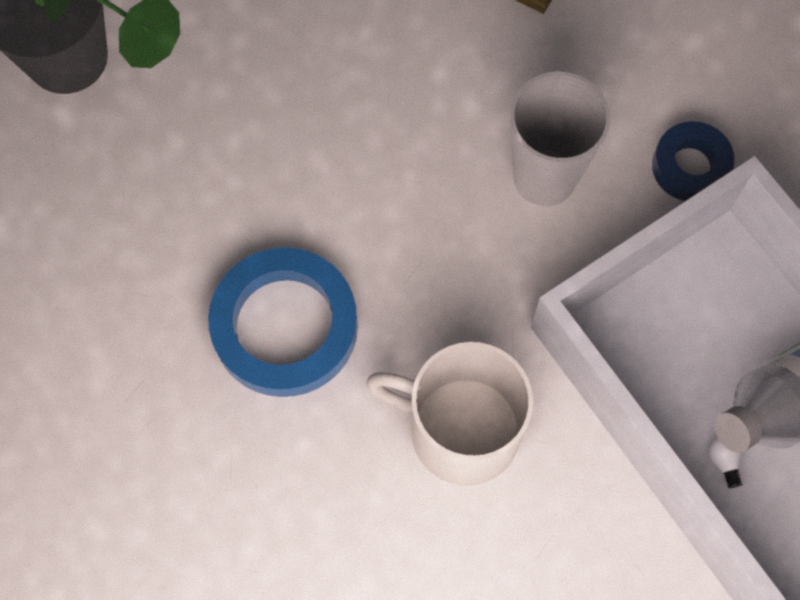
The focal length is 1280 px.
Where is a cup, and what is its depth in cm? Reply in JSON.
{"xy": [555, 131], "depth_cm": 101.7}
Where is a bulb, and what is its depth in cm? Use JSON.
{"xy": [726, 463], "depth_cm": 94.3}
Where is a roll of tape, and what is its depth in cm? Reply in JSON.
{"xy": [265, 274], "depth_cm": 99.1}
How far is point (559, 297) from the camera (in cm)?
92.9
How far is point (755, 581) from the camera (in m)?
0.865
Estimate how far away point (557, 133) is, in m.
1.019
